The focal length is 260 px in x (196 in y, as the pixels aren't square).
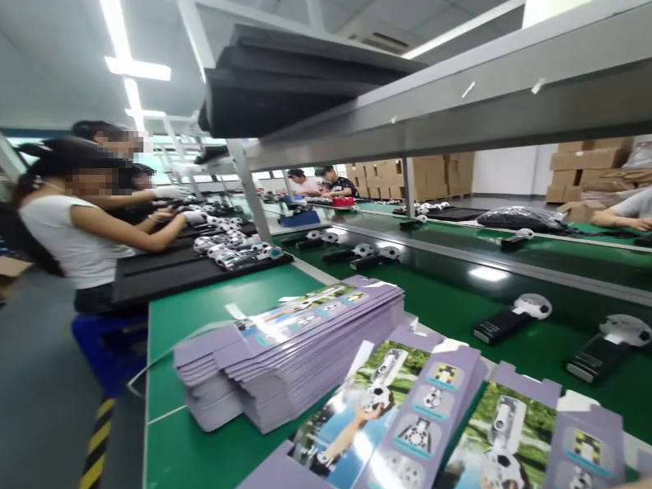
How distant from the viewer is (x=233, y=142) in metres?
1.08

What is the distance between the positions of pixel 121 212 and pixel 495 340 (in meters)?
2.72

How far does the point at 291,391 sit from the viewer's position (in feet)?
1.12

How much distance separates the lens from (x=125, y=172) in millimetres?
1316

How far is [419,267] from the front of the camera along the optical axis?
1676 millimetres

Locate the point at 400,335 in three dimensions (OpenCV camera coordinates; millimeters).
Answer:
(118, 197, 400)

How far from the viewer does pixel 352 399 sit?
0.32 meters

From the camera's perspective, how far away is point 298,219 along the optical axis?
1595 millimetres

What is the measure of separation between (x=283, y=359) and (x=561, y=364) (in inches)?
15.25

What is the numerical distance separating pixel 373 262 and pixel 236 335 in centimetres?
48.0

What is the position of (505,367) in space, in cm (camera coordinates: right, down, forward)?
(24.2, 22.9, 29.6)

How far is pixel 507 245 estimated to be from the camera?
2.658 feet

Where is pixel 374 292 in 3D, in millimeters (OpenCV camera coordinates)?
(83, 111, 440)

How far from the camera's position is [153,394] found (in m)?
0.47

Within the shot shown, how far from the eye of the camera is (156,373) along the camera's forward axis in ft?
1.68
